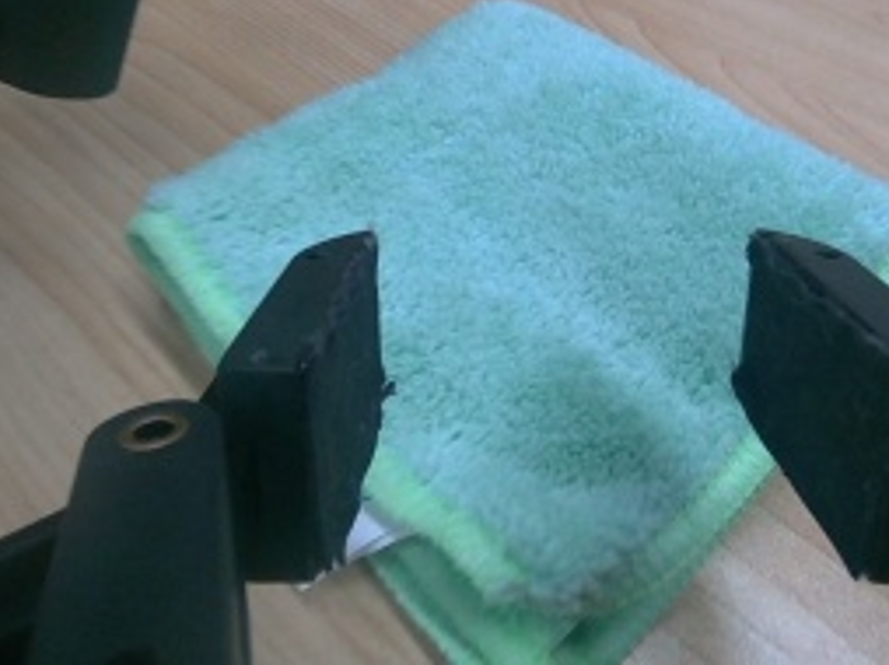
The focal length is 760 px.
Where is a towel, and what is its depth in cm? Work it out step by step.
Position in the image: (558, 183)
Opposite edges: (282, 120), (754, 488)
Apparent size = sqrt((754 - 282)**2 + (488 - 120)**2) = 599 px
True size ~ 12.5 cm
Distance = focal length * true size / apparent size = 760 * 12.5 / 599 = 15.9 cm
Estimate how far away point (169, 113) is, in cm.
22.5
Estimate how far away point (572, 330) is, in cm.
14.2
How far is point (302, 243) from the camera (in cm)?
15.4
